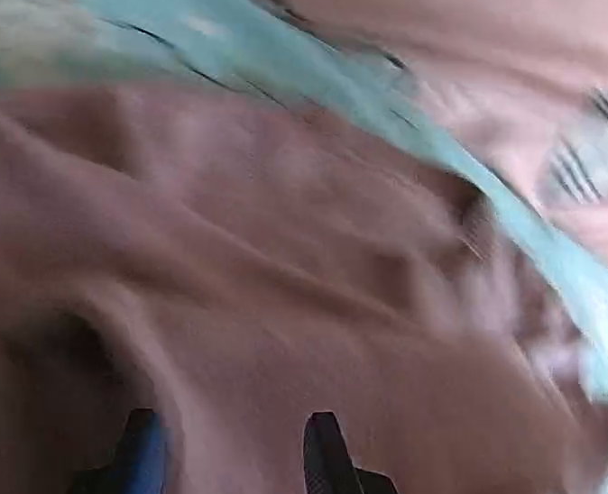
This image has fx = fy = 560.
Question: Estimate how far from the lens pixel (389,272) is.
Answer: 28.9 centimeters.

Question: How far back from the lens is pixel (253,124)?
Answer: 27.0 centimeters.

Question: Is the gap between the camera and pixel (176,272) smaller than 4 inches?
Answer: No.

